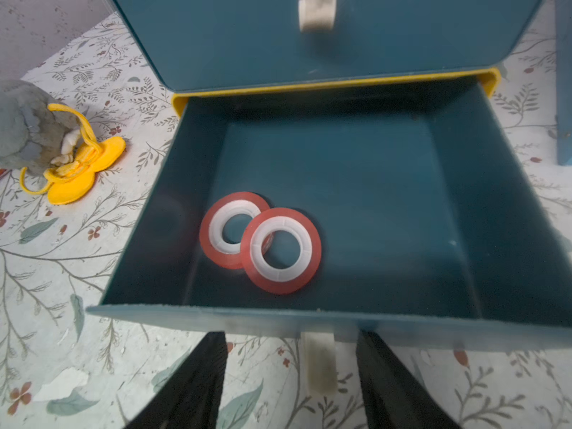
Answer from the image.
Let me check the distance from the point at (157,383) to the point at (359,359).
[A] 12 cm
[B] 19 cm
Answer: A
Let me check the distance from the point at (131,29) to the point at (299,298).
[A] 26 cm
[B] 40 cm
[C] 16 cm
[D] 64 cm
Answer: C
Let me check the distance from the point at (27,146) to the point at (452,204).
[A] 67 cm
[B] 35 cm
Answer: B
Tell me: the point at (359,359) or the point at (157,383), which is nearer the camera?
[A] the point at (359,359)
[B] the point at (157,383)
Answer: A
